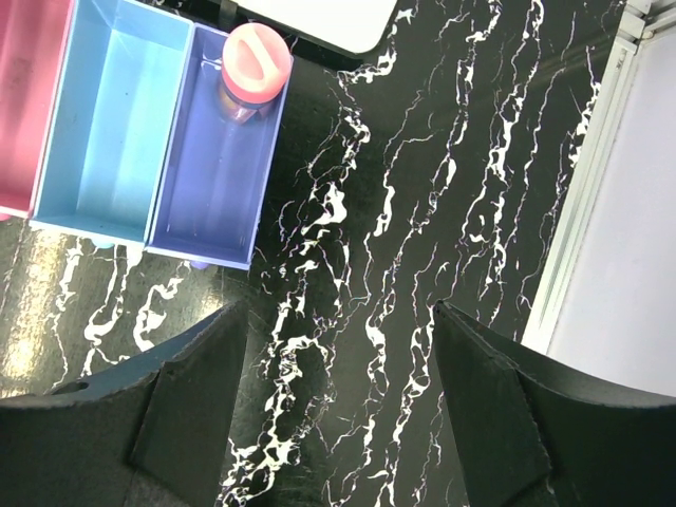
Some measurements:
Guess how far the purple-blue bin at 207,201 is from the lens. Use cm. 37.2 centimeters
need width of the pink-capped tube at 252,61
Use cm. 4.1 centimeters
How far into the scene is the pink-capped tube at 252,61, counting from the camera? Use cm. 24.8 centimeters
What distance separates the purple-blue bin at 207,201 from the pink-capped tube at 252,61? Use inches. 6.2 inches
